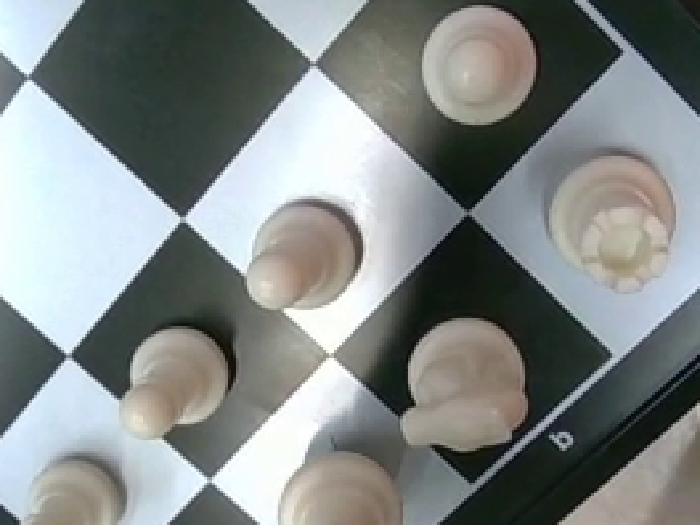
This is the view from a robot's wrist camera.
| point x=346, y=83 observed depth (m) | 0.158 |
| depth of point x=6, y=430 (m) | 0.179 |
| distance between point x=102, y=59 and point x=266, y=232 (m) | 0.036 |
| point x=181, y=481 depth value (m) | 0.176 |
